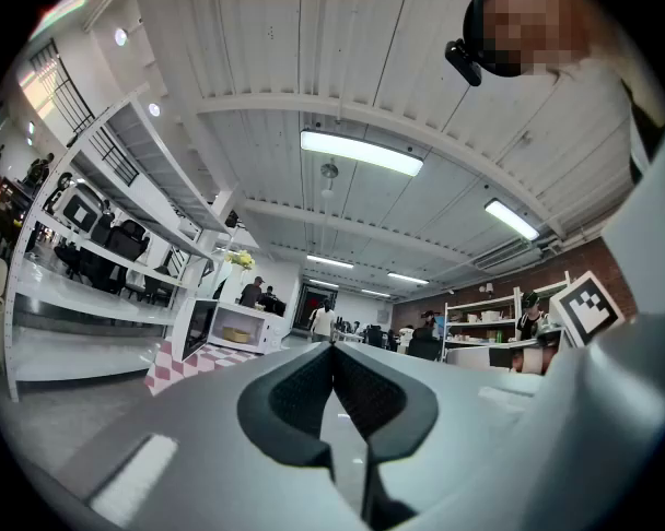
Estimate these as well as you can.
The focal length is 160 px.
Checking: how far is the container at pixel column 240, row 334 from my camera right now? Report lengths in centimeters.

Its depth is about 83.2 centimeters.

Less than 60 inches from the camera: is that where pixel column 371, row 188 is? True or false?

False.

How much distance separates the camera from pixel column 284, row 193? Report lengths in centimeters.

It's 270.6 centimeters away.

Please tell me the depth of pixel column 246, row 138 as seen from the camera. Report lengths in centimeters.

Approximately 170.3 centimeters.

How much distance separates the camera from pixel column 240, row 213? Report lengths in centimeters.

Maybe 307.2 centimeters.

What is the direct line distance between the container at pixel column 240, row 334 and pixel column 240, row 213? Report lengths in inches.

Close to 118.7 inches.

